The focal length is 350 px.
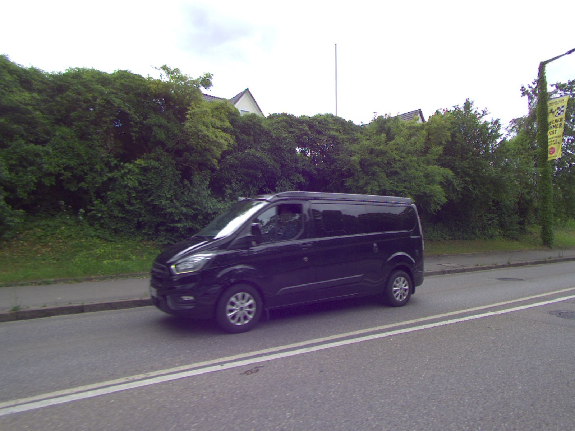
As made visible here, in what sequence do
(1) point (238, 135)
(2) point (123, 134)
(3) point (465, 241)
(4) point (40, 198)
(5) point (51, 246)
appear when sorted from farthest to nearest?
1. (3) point (465, 241)
2. (1) point (238, 135)
3. (2) point (123, 134)
4. (4) point (40, 198)
5. (5) point (51, 246)

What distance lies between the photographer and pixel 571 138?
2235 centimetres

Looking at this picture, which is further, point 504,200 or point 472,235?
point 504,200

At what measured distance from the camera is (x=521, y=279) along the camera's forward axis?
950cm

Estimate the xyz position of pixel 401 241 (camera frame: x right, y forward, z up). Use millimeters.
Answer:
(2190, 6780, -486)

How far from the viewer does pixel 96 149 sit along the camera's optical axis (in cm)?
1091

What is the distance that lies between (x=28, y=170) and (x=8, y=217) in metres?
1.32

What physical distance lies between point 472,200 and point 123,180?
18.3 metres

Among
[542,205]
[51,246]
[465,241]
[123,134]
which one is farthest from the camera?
[542,205]

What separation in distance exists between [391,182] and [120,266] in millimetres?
10287

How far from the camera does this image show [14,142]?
9428 mm

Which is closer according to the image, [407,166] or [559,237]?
[407,166]

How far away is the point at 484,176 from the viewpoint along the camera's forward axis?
59.3 feet

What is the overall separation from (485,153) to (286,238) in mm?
16986

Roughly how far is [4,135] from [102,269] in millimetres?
4614

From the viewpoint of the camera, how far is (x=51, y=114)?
10.5m

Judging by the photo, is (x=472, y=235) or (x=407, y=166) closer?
(x=407, y=166)

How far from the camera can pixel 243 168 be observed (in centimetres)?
1285

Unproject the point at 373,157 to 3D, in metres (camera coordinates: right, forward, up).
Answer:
(3.46, 14.14, 2.24)

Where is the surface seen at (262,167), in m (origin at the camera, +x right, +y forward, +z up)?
(-0.93, 13.36, 1.76)

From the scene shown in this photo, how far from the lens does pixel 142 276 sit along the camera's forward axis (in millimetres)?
8681

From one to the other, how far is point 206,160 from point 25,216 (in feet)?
18.0

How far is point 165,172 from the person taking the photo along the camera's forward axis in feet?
36.7
